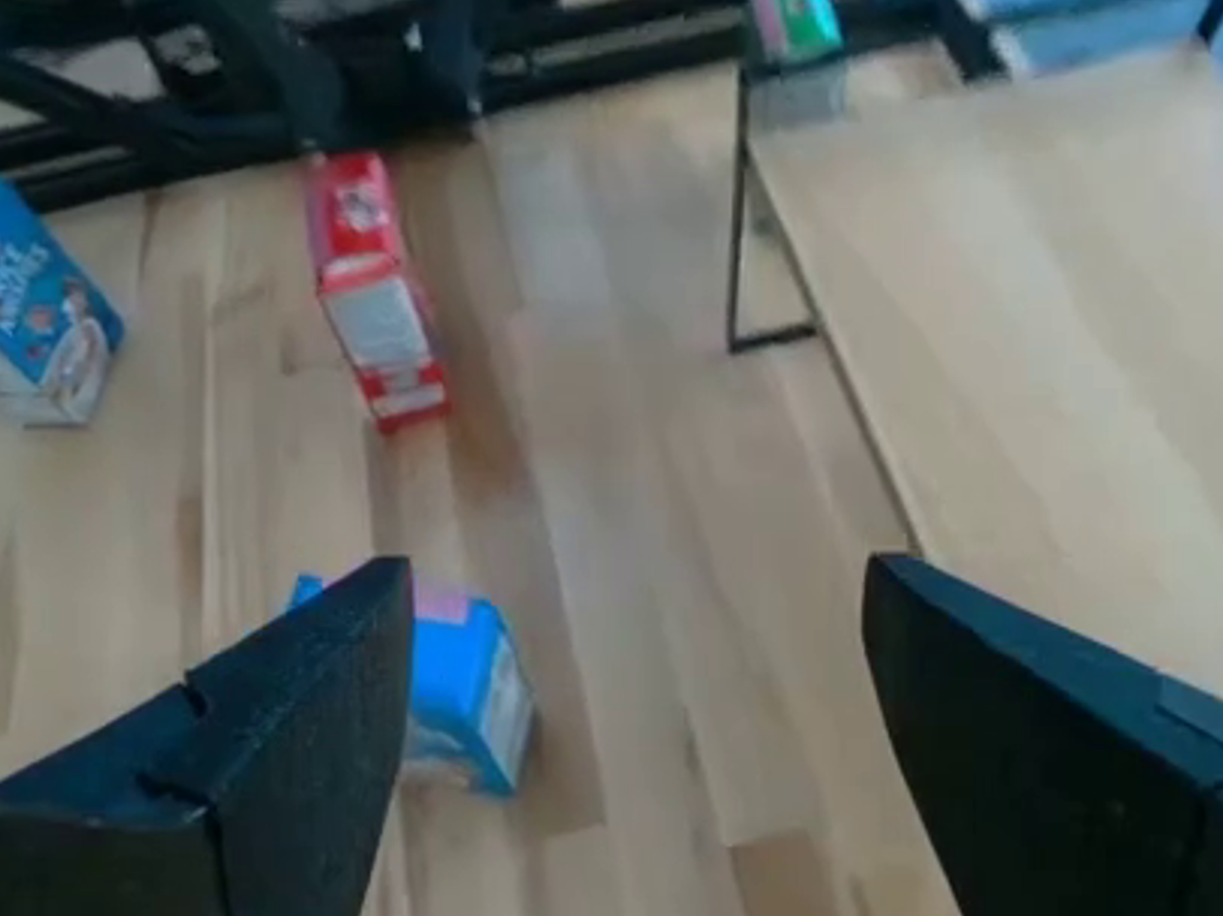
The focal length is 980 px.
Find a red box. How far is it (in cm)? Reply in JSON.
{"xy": [362, 269], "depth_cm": 42.8}
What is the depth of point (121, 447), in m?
0.54
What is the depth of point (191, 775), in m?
0.06
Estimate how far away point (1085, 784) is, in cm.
6.7
